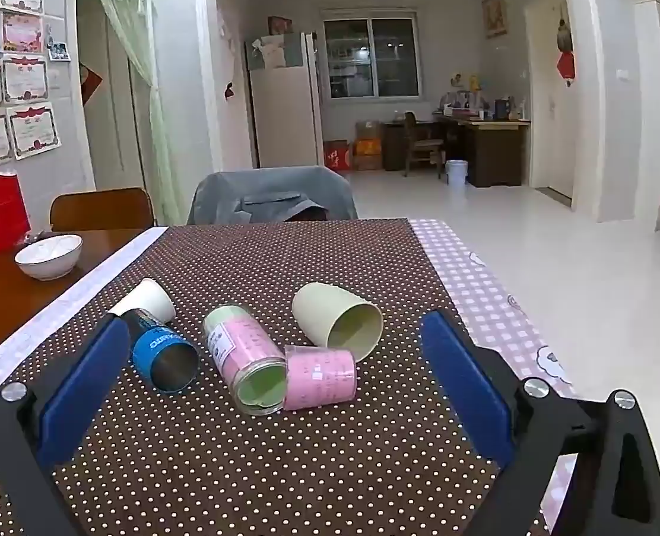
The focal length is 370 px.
### So how far away from us is the point at <171, 220> in this picture, in meters?
approx. 2.45 m

### The point at <454, 92>: more than 9.1 m from the lens or not?
nope

### Who's closer to the camera, the point at <209, 89> or the point at <435, 154>?
the point at <209, 89>

### Tell me how far into the scene the point at <476, 107> sits, measured from the camera. [meters]
approx. 4.33 m

### ok so the point at <277, 240> and the point at <283, 77>, which one is further away from the camera in this shot
the point at <283, 77>

### How far is the point at <283, 77> located from the point at <454, 92>, in meters?
approx. 2.58 m

### What's the as-the-crow-flies distance from the point at <209, 89> to the point at <277, 240>, in meters?
approx. 1.92 m

### What distance is there between the point at <476, 107> and the point at <435, 154>, in meters?
approx. 0.93 m

